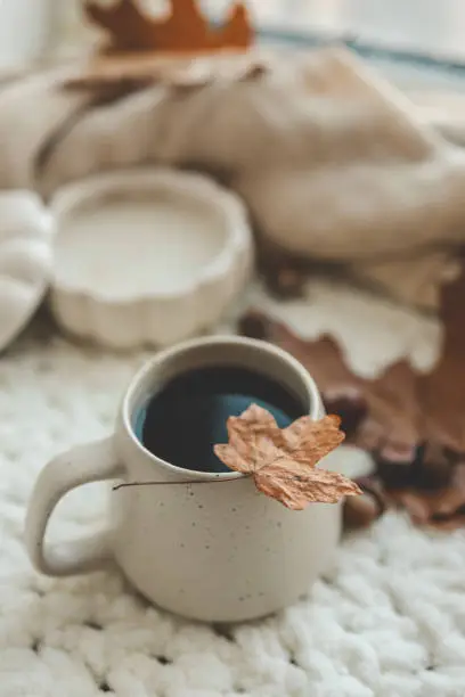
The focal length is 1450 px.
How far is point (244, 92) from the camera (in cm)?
74.5
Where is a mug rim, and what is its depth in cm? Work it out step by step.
Position in the image: (186, 349)
Opposite edges: (122, 424), (300, 365)
Span in pixels = √((300 - 122)² + (424 - 365)²) = 188 px
True span ≈ 7.6 cm
Depth = focal length · true span / span in pixels = 1450 · 7.6 / 188 = 58.6 cm
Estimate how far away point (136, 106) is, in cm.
75.3
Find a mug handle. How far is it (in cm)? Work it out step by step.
Position in the image: (49, 498)
Opposite edges: (52, 575), (87, 444)
Span in pixels = √((87 - 52)² + (575 - 444)²) = 136 px
True span ≈ 5.2 cm
Depth = focal length · true span / span in pixels = 1450 · 5.2 / 136 = 55.4 cm
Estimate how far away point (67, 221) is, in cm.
74.5
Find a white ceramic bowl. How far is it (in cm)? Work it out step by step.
Position in the image: (147, 255)
Opposite edges: (51, 280), (250, 232)
Span in pixels = √((250 - 51)² + (280 - 232)²) = 205 px
True span ≈ 10.3 cm
Depth = focal length · true span / span in pixels = 1450 · 10.3 / 205 = 72.9 cm
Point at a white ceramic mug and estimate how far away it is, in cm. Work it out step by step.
Position in the image: (190, 519)
Opposite edges: (40, 474), (336, 540)
Span in pixels = √((336 - 40)² + (540 - 474)²) = 303 px
True span ≈ 11.8 cm
Depth = focal length · true span / span in pixels = 1450 · 11.8 / 303 = 56.5 cm
